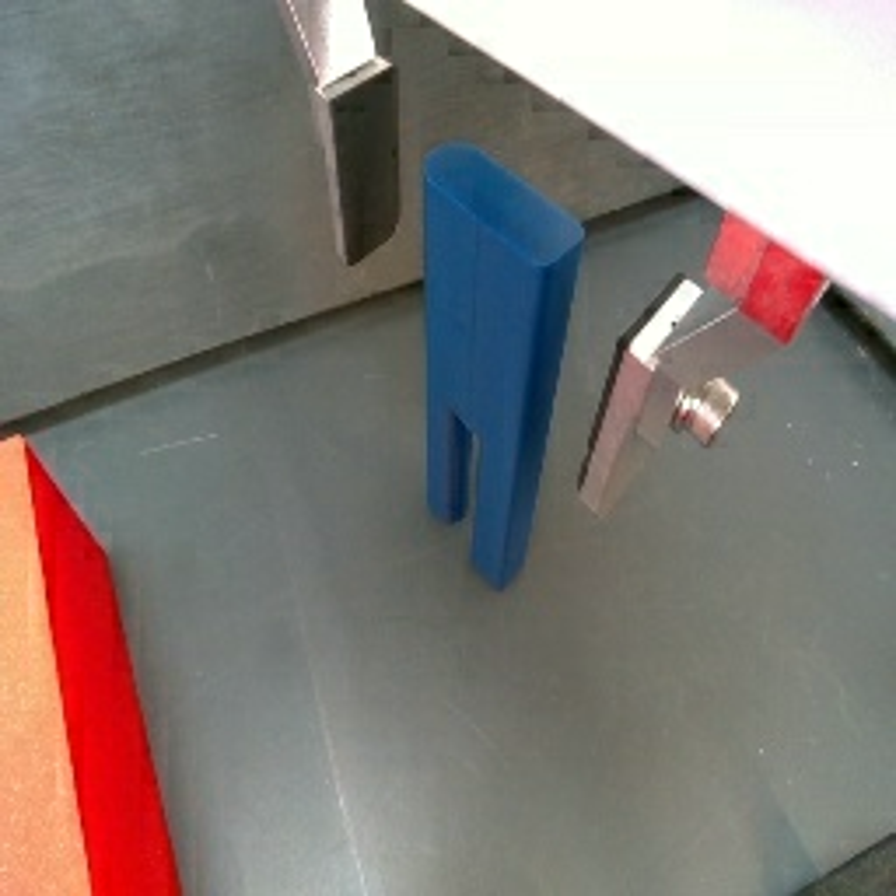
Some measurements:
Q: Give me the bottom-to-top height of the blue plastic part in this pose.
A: roughly 101 mm
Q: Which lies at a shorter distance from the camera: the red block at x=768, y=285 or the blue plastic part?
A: the red block
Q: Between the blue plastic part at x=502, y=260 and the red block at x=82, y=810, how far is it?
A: roughly 118 mm
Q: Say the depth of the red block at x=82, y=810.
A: roughly 108 mm
